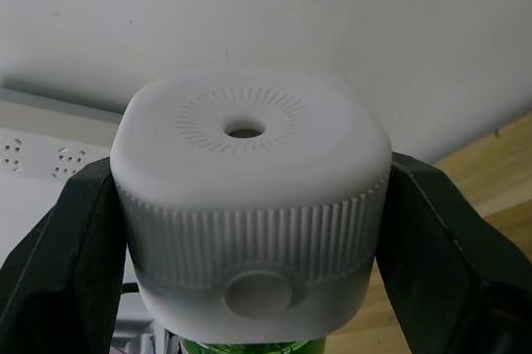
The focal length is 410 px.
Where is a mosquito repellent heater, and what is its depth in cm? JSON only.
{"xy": [249, 169], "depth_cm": 7.1}
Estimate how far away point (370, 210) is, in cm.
7.3
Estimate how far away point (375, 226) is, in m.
0.078
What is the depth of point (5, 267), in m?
0.062
